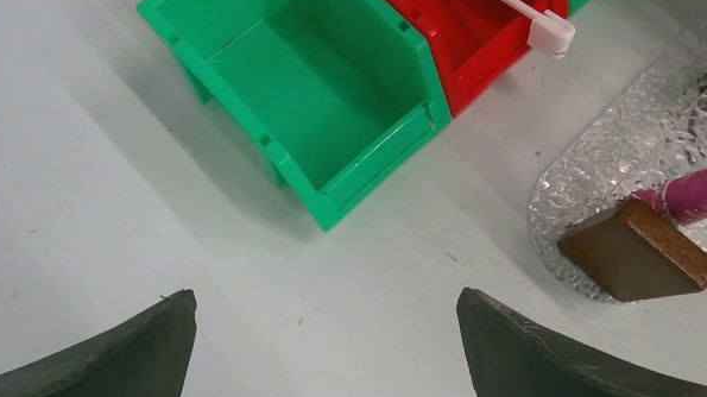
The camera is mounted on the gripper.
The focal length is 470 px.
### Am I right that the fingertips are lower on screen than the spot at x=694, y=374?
No.

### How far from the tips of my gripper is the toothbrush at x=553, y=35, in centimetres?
Straight-line range from the fingertips to the toothbrush at x=553, y=35: 26.4 centimetres.

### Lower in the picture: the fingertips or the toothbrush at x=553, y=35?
In the picture, the fingertips appear lower than the toothbrush at x=553, y=35.

